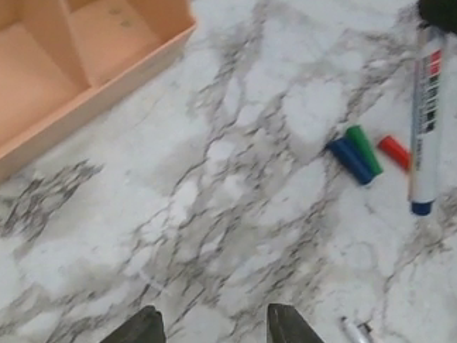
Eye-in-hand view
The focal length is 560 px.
Pushing the dark blue cap at (343, 150) from its right side in the image, would it travel toward the edge or the middle of the photo? Answer: the middle
Pushed sideways the long way to the frame's border, which border does the dark blue cap at (343, 150) hit, right or left? Answer: left
